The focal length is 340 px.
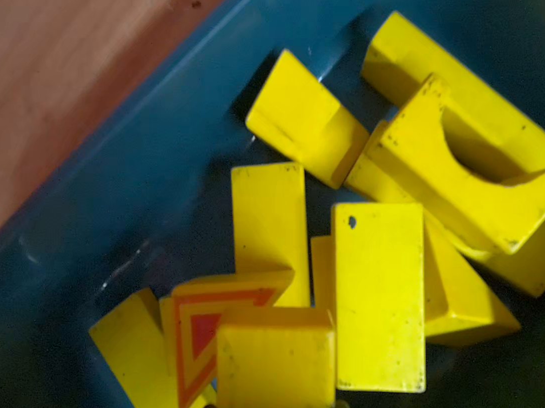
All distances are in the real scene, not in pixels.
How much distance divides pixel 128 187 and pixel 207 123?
0.04 metres

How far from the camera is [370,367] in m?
0.11

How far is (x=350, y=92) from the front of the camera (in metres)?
0.16

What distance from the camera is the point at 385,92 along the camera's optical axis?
0.15 m

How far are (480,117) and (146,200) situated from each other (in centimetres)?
13.7

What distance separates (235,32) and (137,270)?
0.11 metres

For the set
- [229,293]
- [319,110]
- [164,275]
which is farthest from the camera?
[164,275]

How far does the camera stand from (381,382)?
0.11 meters

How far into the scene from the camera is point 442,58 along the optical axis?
13.2cm

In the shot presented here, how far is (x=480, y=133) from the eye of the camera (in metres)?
0.13

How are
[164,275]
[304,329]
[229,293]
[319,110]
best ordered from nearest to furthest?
[304,329] → [229,293] → [319,110] → [164,275]

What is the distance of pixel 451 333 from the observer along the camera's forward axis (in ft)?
0.43

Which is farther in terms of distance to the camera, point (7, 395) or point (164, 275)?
point (164, 275)

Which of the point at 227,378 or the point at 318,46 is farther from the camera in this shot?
the point at 318,46

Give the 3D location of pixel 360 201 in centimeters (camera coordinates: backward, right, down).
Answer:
(-15.6, 4.1, -0.1)

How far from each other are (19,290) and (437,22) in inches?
7.59

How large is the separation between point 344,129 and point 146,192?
0.09 metres

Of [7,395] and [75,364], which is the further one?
[75,364]

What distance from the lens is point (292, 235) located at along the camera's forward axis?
5.13 inches

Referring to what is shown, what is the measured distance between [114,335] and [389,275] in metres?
0.12

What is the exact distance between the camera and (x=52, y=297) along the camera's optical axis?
141 millimetres

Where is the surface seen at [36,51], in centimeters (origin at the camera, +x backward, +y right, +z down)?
(-18.4, -12.5, -7.5)

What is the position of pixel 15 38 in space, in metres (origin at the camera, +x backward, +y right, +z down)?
(-0.186, -0.137, -0.082)
